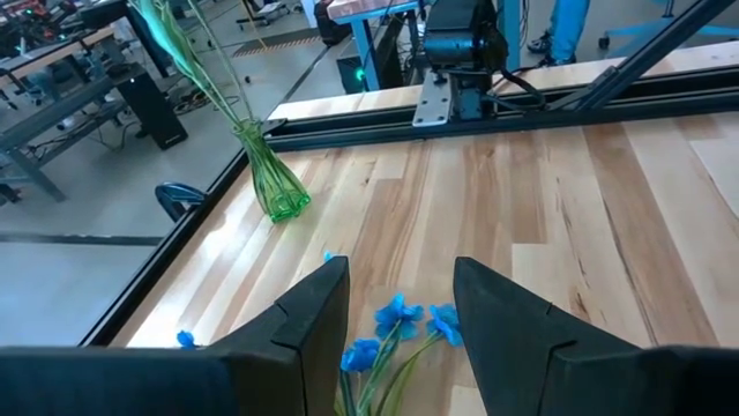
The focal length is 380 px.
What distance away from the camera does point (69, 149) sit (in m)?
3.689

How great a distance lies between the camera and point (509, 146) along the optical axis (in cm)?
48.2

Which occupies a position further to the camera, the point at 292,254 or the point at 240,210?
the point at 240,210

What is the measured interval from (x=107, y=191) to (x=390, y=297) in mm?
3236

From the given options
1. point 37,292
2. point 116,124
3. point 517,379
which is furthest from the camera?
point 116,124

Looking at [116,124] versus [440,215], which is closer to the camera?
[440,215]

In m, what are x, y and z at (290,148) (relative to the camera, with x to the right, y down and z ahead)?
(-0.136, -0.105, 0.622)

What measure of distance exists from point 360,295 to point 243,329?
0.308 m

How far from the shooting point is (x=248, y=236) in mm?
483

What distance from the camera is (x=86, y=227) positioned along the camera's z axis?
2529 millimetres

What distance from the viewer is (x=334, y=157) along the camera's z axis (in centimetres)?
57.3

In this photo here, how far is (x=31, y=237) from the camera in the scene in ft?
8.594

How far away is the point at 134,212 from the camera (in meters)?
2.501

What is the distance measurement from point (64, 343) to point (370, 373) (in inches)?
83.38

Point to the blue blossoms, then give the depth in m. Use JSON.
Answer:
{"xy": [397, 324], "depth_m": 0.313}

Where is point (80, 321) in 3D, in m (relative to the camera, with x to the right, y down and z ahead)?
(-1.447, 0.546, 1.835)

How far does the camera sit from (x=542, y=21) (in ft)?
8.810

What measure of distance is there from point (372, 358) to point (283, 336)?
24.3 cm
